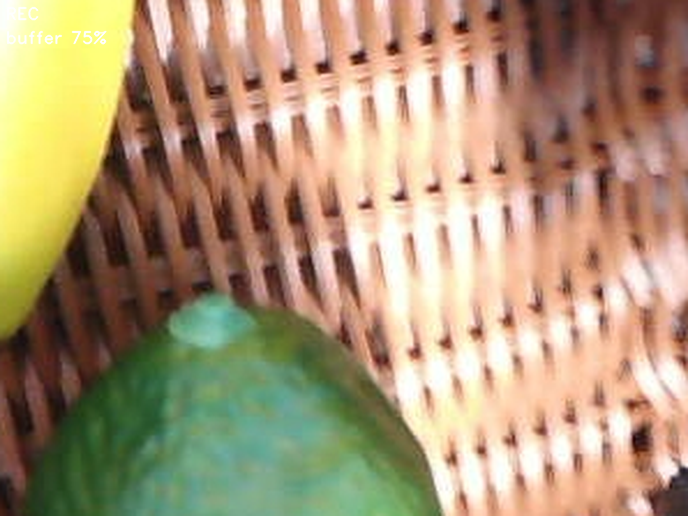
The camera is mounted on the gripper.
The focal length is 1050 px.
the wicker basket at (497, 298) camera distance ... 167mm
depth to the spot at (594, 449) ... 177mm
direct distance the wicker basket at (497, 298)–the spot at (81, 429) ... 72mm
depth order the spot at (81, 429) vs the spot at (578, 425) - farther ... the spot at (578, 425)
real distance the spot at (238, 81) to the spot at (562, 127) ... 50mm
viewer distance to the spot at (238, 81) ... 149mm
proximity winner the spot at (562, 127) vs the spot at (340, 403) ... the spot at (340, 403)
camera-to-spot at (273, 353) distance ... 124mm
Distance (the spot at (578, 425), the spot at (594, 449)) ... 6mm
